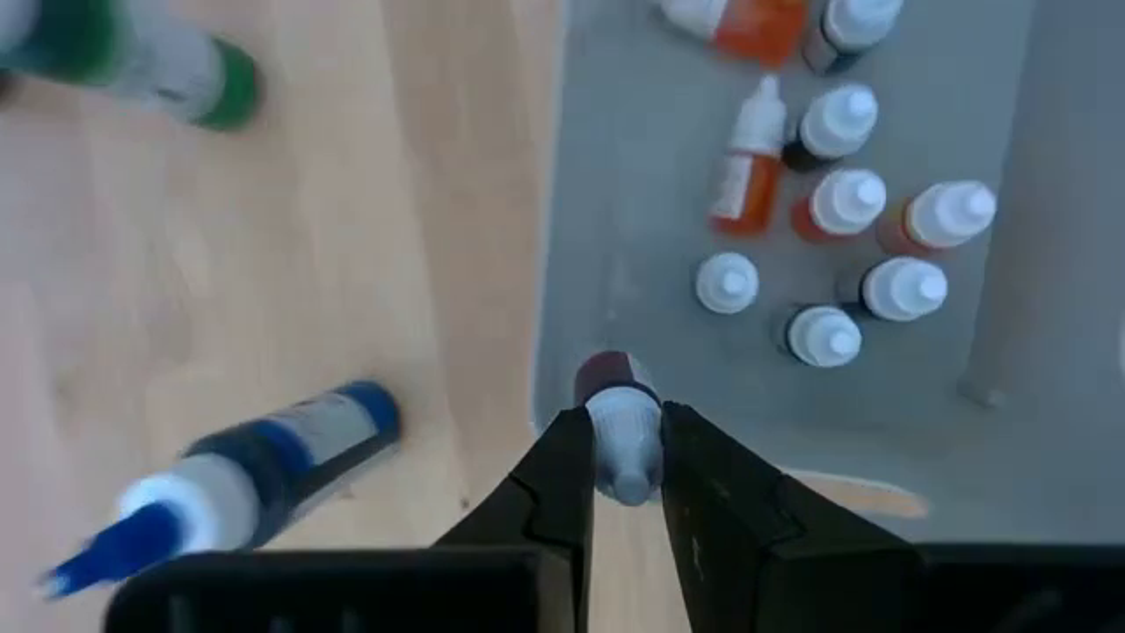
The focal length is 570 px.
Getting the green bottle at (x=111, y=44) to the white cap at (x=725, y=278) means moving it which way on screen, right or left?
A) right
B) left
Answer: A
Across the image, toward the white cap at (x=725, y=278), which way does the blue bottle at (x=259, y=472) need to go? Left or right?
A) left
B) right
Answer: B
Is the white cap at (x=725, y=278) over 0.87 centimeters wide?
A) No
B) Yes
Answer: B
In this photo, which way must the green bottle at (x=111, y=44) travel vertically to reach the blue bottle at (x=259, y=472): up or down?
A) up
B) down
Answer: B
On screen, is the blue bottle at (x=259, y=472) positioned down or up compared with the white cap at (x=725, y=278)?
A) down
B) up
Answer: A
